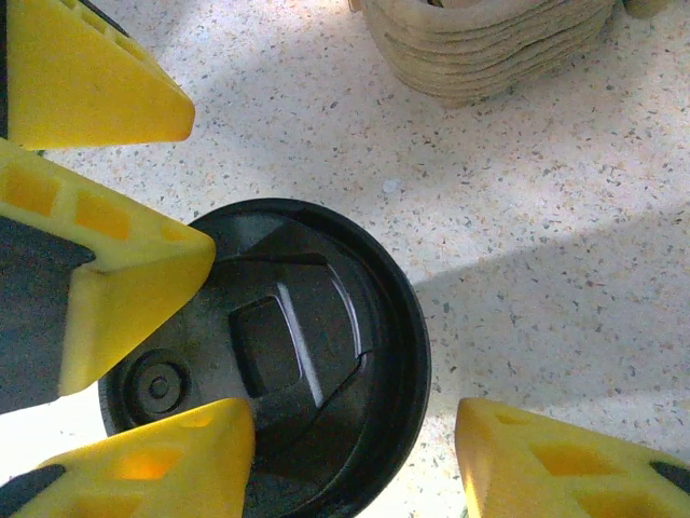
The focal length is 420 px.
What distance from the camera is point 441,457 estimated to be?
193mm

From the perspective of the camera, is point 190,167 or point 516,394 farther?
point 190,167

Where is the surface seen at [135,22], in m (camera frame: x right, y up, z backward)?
(-0.154, 0.176, -0.305)

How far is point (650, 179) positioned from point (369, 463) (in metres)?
0.20

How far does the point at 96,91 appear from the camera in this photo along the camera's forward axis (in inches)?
5.57

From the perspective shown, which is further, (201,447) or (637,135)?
(637,135)

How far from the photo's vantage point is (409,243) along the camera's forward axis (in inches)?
8.70

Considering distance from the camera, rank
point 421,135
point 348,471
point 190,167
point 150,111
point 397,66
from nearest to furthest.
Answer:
point 348,471
point 150,111
point 397,66
point 421,135
point 190,167

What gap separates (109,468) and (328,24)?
0.899 feet

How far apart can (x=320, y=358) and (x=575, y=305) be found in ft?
0.50

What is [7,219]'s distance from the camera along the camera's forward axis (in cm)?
5.9

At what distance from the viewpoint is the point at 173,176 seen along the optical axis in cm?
26.3

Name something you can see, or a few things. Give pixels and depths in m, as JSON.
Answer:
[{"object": "black lid", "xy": [291, 345], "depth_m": 0.097}]

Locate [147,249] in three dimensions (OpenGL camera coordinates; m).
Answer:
(-0.037, 0.003, -0.078)

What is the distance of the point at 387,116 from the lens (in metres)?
0.24

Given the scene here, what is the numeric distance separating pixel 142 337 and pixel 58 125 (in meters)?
0.10

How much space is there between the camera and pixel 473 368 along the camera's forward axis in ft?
0.65

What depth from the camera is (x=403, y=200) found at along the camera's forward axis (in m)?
0.23
